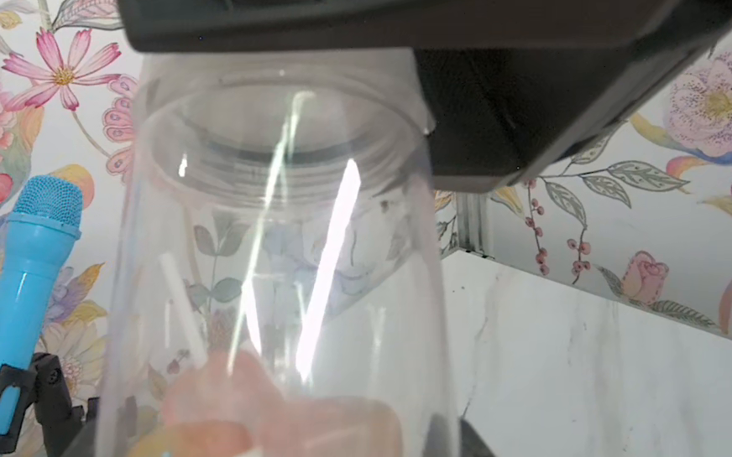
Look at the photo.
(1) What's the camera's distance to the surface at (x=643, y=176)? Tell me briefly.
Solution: Maybe 78 centimetres.
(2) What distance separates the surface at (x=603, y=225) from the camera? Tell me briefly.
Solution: Approximately 84 centimetres.
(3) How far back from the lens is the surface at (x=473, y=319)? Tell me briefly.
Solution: Roughly 76 centimetres.
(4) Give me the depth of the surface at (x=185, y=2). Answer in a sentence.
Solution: That's 8 centimetres.
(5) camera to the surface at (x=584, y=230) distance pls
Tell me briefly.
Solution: Roughly 86 centimetres.
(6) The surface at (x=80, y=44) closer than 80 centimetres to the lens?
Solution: Yes.
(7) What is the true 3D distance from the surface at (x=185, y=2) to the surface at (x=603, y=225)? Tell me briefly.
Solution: roughly 83 centimetres
